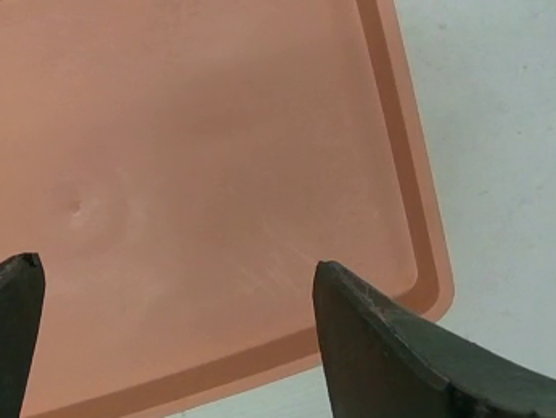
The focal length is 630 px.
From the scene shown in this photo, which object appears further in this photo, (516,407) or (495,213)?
(495,213)

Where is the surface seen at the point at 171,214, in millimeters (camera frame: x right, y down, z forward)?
(-55, 3, 317)

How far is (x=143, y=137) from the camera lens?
0.306m

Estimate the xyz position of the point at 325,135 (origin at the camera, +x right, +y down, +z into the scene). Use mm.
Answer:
(23, -36, 319)

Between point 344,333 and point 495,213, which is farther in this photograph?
point 495,213

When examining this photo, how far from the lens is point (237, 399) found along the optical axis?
1.184ft

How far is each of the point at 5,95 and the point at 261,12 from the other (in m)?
0.129

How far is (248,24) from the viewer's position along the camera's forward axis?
0.985 ft

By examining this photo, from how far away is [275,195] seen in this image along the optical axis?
32.2 centimetres

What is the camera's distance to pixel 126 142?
30.5 centimetres

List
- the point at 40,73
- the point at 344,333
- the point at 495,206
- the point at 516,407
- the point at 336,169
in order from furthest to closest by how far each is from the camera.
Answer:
the point at 495,206, the point at 336,169, the point at 40,73, the point at 344,333, the point at 516,407

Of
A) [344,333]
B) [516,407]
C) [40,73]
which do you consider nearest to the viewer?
[516,407]

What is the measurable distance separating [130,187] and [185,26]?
0.083 meters

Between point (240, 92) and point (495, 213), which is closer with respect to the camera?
point (240, 92)

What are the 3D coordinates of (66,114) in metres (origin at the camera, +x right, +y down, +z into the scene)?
(-0.103, -0.046, 0.297)

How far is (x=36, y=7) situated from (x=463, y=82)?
21.4 centimetres

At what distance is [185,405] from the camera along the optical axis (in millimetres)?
328

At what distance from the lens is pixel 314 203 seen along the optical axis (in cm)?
32.6

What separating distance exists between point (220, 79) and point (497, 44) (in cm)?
14.1

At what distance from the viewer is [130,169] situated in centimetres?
30.9

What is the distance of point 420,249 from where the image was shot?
13.06 inches

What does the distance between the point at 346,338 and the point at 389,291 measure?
227 millimetres

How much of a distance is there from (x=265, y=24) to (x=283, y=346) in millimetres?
165
